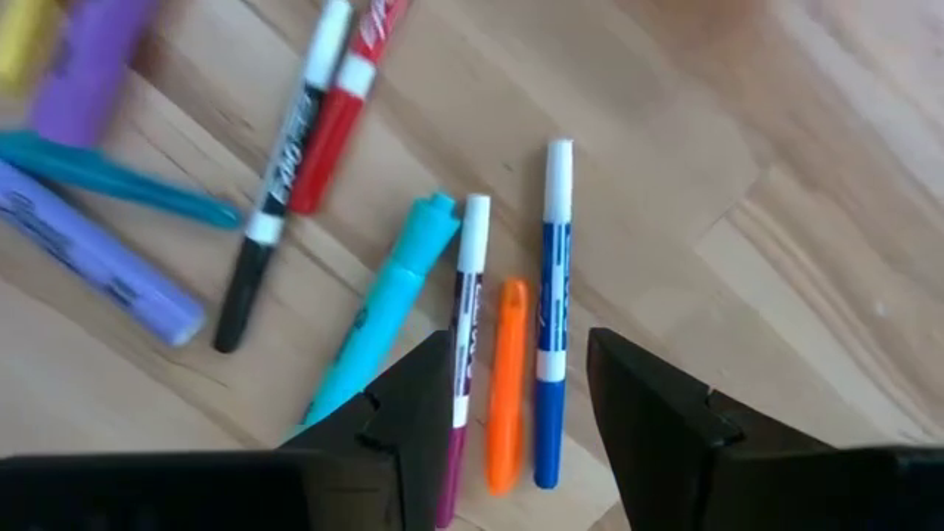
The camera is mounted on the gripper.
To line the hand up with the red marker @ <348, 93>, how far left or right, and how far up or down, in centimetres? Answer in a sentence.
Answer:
The gripper is lined up with the red marker @ <348, 93> once it moves 5.6 centimeters left and 5.4 centimeters up.
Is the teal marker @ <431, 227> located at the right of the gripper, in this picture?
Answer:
no
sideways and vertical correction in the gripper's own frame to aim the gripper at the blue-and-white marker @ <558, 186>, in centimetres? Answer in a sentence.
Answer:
Aligning the claw with the blue-and-white marker @ <558, 186> in the gripper frame takes 1.8 centimeters right and 2.2 centimeters up.
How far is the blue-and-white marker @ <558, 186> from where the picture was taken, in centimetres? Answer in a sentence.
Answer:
Relative to the camera, the blue-and-white marker @ <558, 186> sits at a depth of 17.6 centimeters.
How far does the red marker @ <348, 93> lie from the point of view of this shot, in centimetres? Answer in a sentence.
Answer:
The camera sees the red marker @ <348, 93> at a depth of 16.5 centimeters.
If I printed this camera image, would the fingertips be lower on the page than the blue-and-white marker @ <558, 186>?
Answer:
Yes.
